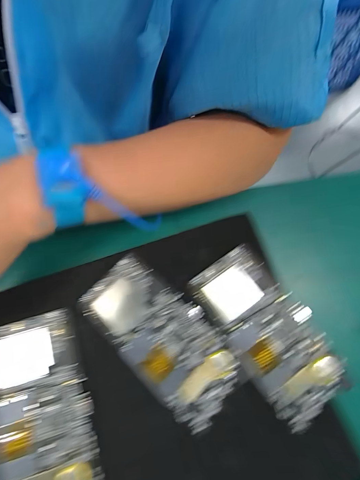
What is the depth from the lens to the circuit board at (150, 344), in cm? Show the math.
Edges: (102, 277), (220, 411)
Actual span parallel to the image plane ≈ 16.7 cm
Span in pixels = sqrt((220 - 102)^2 + (411 - 277)^2) = 179 px
Focal length ≈ 230 px
Depth = focal length * actual span / span in pixels = 230 * 16.7 / 179 = 21.5 cm
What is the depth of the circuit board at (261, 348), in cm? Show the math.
Edges: (217, 260), (321, 412)
Actual span parallel to the image plane ≈ 17.4 cm
Span in pixels = sqrt((321 - 217)^2 + (412 - 260)^2) = 184 px
Depth = focal length * actual span / span in pixels = 230 * 17.4 / 184 = 21.7 cm
